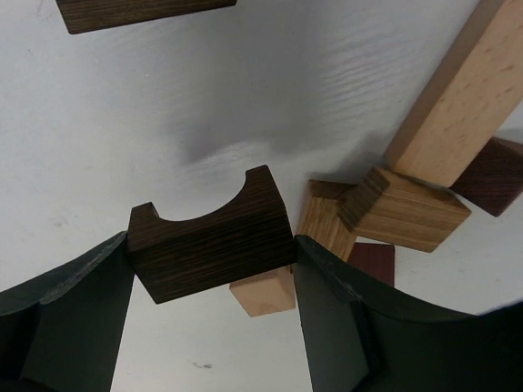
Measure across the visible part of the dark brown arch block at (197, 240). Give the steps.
Actual size ≈ 5.9 cm
Edges: (131, 262), (285, 212)
Size in pixels = √((285 - 131)² + (262 - 212)²) = 162 px
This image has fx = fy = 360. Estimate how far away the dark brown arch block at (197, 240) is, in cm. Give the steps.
Depth = focal length × actual size / size in pixels = 360 × 5.9 / 162 = 13.1 cm
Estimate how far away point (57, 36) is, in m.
0.152
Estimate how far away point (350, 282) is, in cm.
9.2
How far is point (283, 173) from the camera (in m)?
0.185
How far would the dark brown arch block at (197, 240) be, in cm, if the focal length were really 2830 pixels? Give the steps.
Depth = focal length × actual size / size in pixels = 2830 × 5.9 / 162 = 103.1 cm
